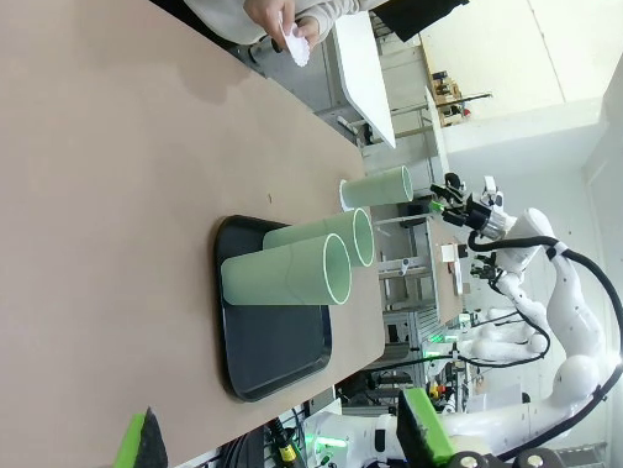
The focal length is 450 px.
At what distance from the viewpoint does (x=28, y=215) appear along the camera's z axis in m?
0.339

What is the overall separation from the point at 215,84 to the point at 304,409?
79.5 centimetres

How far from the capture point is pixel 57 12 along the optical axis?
0.375 m

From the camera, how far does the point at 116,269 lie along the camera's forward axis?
0.428 m

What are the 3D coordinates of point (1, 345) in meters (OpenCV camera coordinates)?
(-0.252, 0.091, 0.296)

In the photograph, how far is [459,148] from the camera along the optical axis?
13.148 ft

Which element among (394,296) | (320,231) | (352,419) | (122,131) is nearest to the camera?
(122,131)

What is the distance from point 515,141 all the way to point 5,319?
4.238 metres

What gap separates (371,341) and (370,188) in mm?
400

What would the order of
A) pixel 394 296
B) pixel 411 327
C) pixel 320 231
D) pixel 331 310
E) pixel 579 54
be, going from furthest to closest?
pixel 579 54 → pixel 394 296 → pixel 411 327 → pixel 331 310 → pixel 320 231

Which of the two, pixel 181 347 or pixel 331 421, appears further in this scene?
pixel 331 421

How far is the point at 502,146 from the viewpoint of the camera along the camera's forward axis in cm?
391.7

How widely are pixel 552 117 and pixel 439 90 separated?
4.605 feet

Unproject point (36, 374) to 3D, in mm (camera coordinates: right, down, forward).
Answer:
(-236, 121, 321)

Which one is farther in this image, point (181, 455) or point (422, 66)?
point (422, 66)

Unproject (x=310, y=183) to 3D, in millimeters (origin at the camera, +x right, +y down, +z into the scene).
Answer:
(-2, -102, 900)

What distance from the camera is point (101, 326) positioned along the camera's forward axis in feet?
1.308

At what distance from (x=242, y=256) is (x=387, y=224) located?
4.050 m

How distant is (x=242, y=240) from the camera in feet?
2.120

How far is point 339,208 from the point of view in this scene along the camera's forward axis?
1.043 metres

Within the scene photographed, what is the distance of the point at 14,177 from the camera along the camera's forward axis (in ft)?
1.076

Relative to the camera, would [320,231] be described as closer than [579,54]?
Yes

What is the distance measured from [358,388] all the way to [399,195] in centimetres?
246.5
